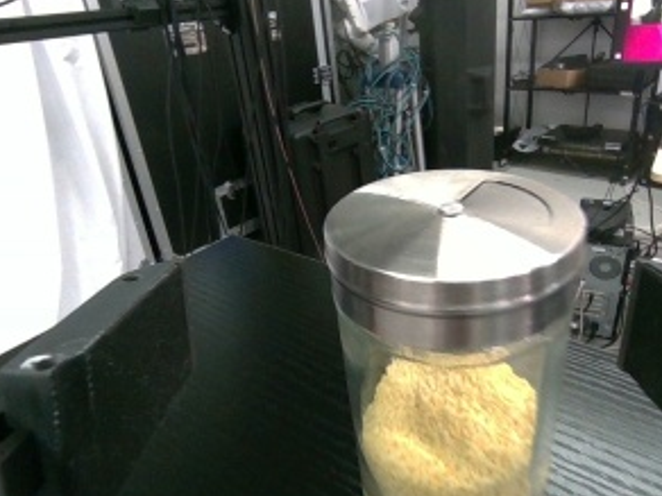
Q: Determine the distance from pixel (7,193) to pixel (85,281). (Unit: m)
A: Close to 0.34m.
Q: pixel (7,193) or pixel (536,91) nearer to camera
A: Pixel (7,193) is in front.
Q: Compare the depth of pixel (413,286) and pixel (488,150). Which is farther?
A: Pixel (488,150) lies farther out.
Q: What depth does the camera see pixel (540,100) at? (Unit: m)
A: The camera is 2.97m from pixel (540,100).
Q: Find the distance between pixel (488,150) and pixel (413,286). (Unit: m)
A: It comes to 2.48m.
